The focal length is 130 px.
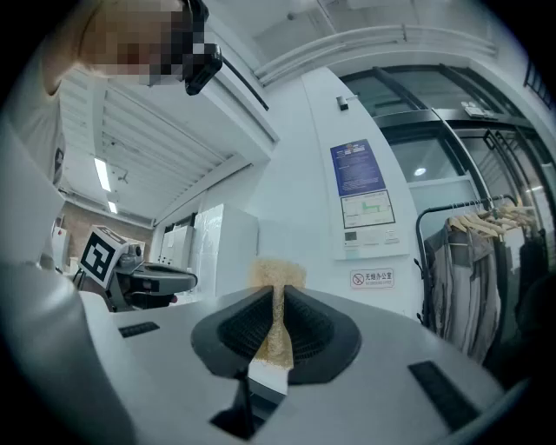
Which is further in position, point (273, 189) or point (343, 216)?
point (273, 189)

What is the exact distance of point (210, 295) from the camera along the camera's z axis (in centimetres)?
70.2

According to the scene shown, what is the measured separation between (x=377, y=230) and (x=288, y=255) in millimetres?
597

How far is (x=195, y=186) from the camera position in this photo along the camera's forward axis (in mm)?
2096

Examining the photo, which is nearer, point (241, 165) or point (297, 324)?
point (297, 324)

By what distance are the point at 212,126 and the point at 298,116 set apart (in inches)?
41.15

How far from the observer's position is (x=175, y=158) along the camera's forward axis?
1521 mm

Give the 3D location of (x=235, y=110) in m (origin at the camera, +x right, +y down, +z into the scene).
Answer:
(-0.389, -1.012, 0.959)

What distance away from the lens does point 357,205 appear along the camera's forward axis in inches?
29.12

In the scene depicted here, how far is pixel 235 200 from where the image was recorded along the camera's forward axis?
4.802ft

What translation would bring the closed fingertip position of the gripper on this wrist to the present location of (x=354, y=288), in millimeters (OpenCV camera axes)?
(447, 336, 541)

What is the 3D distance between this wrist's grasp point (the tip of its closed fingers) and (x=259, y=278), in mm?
17

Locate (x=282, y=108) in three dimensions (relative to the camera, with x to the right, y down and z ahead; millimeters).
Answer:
(65, -1734, 1640)

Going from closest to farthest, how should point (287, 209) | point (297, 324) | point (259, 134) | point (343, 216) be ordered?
point (297, 324), point (343, 216), point (287, 209), point (259, 134)

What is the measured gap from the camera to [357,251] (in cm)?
66.8

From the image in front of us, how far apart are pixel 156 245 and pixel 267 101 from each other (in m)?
4.80

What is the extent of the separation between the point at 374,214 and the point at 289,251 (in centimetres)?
61.0

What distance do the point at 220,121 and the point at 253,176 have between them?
0.66 m

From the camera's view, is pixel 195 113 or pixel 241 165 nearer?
pixel 195 113

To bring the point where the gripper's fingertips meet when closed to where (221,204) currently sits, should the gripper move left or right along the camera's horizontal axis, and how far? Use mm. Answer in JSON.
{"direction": "left", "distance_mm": 385}

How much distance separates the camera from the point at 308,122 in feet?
4.05

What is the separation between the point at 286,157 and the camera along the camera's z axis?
124.3 centimetres

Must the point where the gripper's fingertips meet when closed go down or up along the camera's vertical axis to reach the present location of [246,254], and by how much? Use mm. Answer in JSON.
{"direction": "down", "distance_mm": 193}

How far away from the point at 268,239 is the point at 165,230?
163.56 inches

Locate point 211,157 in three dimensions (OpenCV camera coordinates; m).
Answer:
(-0.962, -0.918, 1.661)

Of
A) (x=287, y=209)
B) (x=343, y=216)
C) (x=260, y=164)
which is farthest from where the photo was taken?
(x=260, y=164)

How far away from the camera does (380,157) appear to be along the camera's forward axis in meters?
0.72
